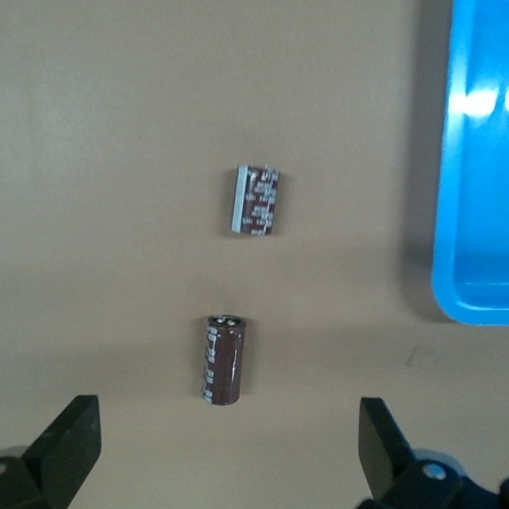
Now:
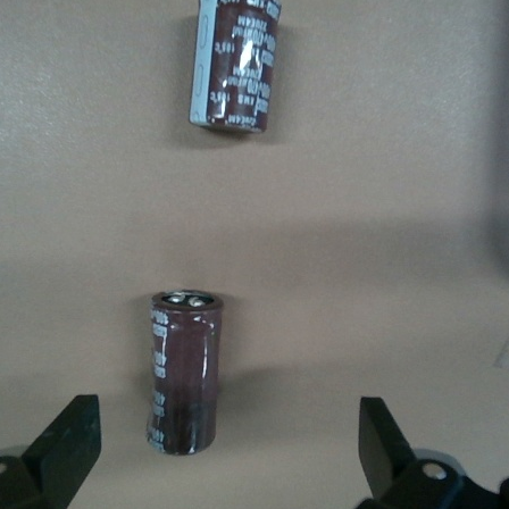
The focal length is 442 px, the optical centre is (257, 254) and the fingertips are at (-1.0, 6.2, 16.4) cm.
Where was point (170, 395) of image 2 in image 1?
[216, 372]
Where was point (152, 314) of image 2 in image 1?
[208, 328]
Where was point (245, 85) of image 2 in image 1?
[260, 215]
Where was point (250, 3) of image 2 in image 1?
[263, 177]
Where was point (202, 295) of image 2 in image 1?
[235, 319]
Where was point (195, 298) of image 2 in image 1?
[231, 320]
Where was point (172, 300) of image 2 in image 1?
[218, 321]
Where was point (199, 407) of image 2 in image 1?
[231, 379]
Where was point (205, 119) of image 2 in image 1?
[239, 231]
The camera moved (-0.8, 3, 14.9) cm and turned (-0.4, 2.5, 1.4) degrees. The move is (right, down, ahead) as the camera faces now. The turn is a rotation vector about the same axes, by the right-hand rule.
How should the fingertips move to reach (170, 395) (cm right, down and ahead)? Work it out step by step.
Match in image 1: (216, 372)
Lens distortion: small
With the camera's turn undone = (216, 372) rotated by (0.4, -2.5, -1.4) degrees = (199, 370)
Shift in x = 199 - 170 = 29 px
Pixels from centre = 199 - 257 = -58 px
Depth = (focal length * move right - pixels from centre * move ahead) / shift = (442 * (-0.8) - (-58) * 14.9) / 29 = (-353.6 - (-864.2)) / 29 = 510.6 / 29 = 17.6 cm
Right of the camera = (x - centre x) * depth / focal length = (170 - 257) * 17.6 / 442 = -3.5 cm
Down from the camera = (y - centre y) * depth / focal length = (395 - 254) * 17.6 / 442 = 5.6 cm
Offset = (right, down, depth) - fingertips = (-3.5, 5.6, 17.6) - (-1.0, 6.2, 16.4) = (-2.5, -0.6, 1.2) cm
Is that point where the fingertips would close? maybe
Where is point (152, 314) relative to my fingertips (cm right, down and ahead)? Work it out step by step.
Match in image 1: (208, 328)
Lens distortion: small
With the camera's turn undone = (208, 328) rotated by (0.4, -2.5, -1.4) degrees = (190, 327)
Shift in x = 190 - 152 = 38 px
Pixels from centre = 190 - 257 = -67 px
Depth = (focal length * move right - pixels from centre * move ahead) / shift = (442 * (-0.8) - (-67) * 14.9) / 38 = (-353.6 - (-998.3)) / 38 = 644.7 / 38 = 17.0 cm
Right of the camera = (x - centre x) * depth / focal length = (152 - 257) * 17.0 / 442 = -4.0 cm
Down from the camera = (y - centre y) * depth / focal length = (314 - 254) * 17.0 / 442 = 2.3 cm
Offset = (right, down, depth) - fingertips = (-4.0, 2.3, 17.0) - (-1.0, 6.2, 16.4) = (-3.0, -3.9, 0.6) cm
Is that point where the fingertips would close? no
